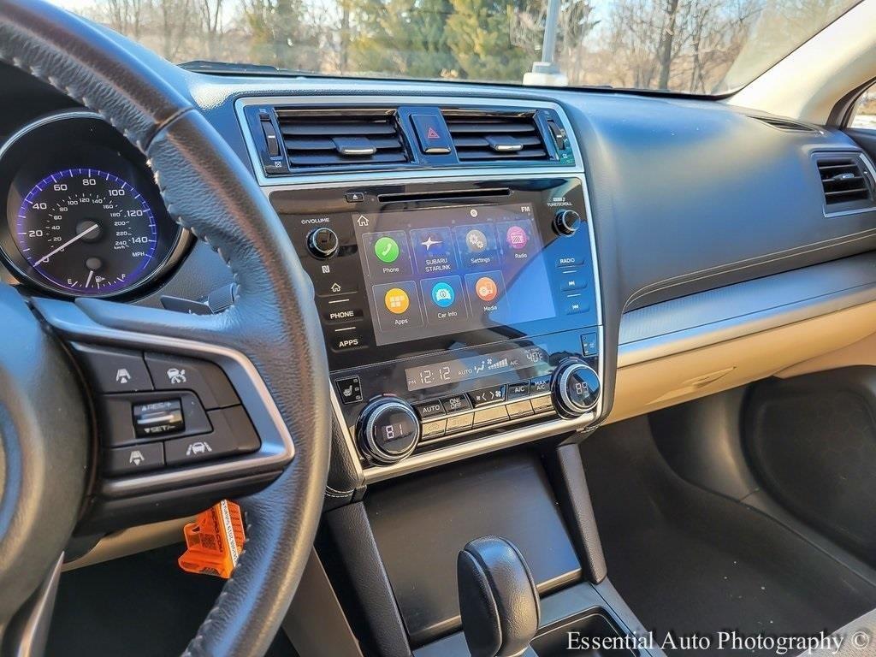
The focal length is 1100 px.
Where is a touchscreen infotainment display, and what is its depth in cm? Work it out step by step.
Location: (452, 269)
Endpoints: (364, 270), (546, 267)
Span in pixels = sqrt((546 - 364)^2 + (270 - 267)^2) = 182 px
Physical span: about 14.9 cm
Distance from the camera = focal length * physical span / span in pixels = 1100 * 14.9 / 182 = 90.1 cm
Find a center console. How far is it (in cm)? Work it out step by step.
Location: (452, 312)
Endpoints: (270, 198), (599, 396)
Span in pixels = sqrt((599 - 270)^2 + (396 - 198)^2) = 384 px
Physical span: about 31.1 cm
Distance from the camera = focal length * physical span / span in pixels = 1100 * 31.1 / 384 = 89.1 cm
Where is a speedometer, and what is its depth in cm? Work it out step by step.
Location: (86, 231)
Endpoints: (19, 210), (153, 252)
Span in pixels = sqrt((153 - 19)^2 + (252 - 210)^2) = 140 px
Physical span: about 10.7 cm
Distance from the camera = focal length * physical span / span in pixels = 1100 * 10.7 / 140 = 84.1 cm
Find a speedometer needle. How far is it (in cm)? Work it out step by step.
Location: (67, 245)
Endpoints: (37, 263), (97, 224)
Span in pixels = sqrt((97 - 37)^2 + (263 - 224)^2) = 72 px
Physical span: about 5.4 cm
Distance from the camera = focal length * physical span / span in pixels = 1100 * 5.4 / 72 = 82.5 cm
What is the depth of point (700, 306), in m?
1.115
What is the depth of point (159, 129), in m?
0.627
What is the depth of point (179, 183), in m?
0.632
